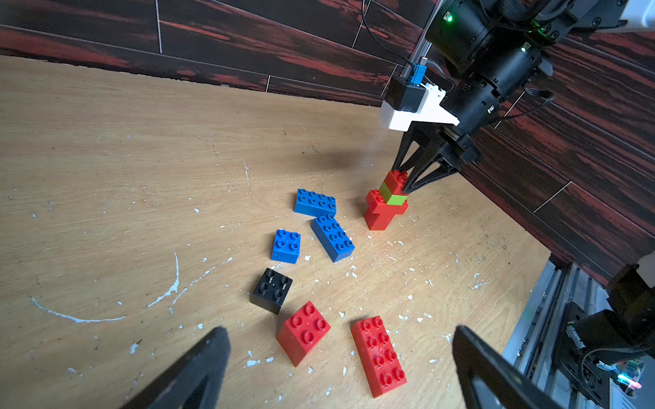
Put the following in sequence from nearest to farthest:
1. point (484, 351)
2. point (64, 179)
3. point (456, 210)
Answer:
point (484, 351) < point (64, 179) < point (456, 210)

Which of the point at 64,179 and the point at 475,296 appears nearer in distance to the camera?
the point at 64,179

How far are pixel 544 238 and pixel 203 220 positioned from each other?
2.667ft

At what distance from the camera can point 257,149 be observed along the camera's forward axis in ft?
1.36

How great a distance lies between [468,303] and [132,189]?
48.3cm

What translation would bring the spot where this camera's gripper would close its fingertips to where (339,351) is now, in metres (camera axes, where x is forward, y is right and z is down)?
(0.145, 0.008, 0.092)

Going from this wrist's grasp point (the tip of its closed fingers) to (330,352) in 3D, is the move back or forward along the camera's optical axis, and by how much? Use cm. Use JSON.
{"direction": "forward", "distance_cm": 14.0}

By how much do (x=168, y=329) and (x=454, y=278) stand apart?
39.3 centimetres

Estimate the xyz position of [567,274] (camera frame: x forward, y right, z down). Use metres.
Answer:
(0.545, 0.560, 0.154)

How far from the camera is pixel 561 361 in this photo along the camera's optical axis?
336mm

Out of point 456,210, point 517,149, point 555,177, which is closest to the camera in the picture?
point 456,210

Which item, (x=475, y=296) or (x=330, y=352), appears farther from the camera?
(x=475, y=296)

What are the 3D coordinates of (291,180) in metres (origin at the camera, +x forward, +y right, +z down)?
(0.392, -0.071, -0.040)

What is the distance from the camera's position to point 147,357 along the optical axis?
0.595ft

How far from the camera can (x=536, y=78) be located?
258 millimetres

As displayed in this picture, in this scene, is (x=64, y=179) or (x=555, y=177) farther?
(x=555, y=177)

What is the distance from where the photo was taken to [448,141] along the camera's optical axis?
0.28m

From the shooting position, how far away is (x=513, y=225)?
626 mm

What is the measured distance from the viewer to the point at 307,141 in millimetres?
502

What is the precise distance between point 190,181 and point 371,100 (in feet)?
2.35

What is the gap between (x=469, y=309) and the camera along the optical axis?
35.1 cm

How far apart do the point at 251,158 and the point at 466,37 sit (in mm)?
333

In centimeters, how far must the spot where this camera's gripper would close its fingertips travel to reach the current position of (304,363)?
15.7

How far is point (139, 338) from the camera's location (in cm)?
18.7

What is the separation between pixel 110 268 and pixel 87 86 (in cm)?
32.6

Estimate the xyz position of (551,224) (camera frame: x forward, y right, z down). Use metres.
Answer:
(0.608, 0.580, 0.047)

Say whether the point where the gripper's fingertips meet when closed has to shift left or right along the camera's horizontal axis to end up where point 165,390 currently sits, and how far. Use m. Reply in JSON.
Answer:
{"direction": "left", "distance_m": 0.046}
